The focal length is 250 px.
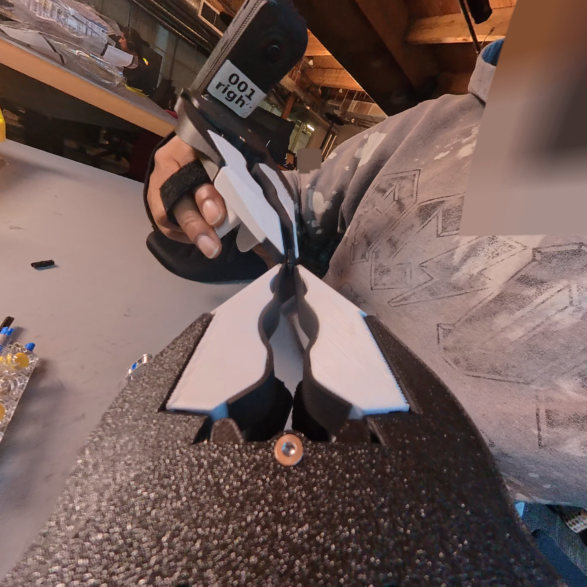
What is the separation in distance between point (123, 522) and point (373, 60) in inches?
211.92

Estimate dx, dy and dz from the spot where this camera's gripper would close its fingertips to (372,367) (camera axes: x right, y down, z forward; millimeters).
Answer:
(24, 37, -78)

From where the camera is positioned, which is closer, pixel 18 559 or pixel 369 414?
pixel 369 414

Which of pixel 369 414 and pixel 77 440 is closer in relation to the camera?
pixel 369 414

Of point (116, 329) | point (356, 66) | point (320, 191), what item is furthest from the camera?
point (356, 66)

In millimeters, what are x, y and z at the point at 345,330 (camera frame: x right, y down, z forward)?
(19, 13, 90)

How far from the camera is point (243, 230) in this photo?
204mm

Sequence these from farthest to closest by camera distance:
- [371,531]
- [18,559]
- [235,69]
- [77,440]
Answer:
[235,69] → [77,440] → [18,559] → [371,531]

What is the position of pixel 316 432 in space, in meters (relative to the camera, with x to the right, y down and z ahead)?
(0.018, 0.109, 0.193)

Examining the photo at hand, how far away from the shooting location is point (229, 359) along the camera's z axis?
0.08 m

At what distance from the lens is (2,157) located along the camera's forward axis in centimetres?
36.3

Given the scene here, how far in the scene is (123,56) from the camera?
49.3 cm

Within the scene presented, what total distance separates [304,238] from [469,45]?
16.403 ft

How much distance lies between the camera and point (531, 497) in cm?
18.3

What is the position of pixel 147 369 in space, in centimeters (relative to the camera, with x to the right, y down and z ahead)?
(-4.4, 2.3, 7.4)

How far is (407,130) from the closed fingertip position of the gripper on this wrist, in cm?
29.5

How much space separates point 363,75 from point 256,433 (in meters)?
5.33

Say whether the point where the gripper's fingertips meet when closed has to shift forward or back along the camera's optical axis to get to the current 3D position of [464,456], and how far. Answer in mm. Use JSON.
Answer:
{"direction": "back", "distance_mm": 98}

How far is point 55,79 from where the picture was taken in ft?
1.32

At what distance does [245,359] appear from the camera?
7.7cm

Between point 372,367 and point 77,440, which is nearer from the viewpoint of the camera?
point 372,367

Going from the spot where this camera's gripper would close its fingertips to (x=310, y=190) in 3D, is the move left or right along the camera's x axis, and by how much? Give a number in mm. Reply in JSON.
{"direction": "right", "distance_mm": 29}

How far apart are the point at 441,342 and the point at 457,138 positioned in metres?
0.22

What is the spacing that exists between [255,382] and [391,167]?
0.32m

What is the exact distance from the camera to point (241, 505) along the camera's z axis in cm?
4.4

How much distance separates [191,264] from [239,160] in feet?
0.63

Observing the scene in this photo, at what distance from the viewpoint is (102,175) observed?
48.4cm
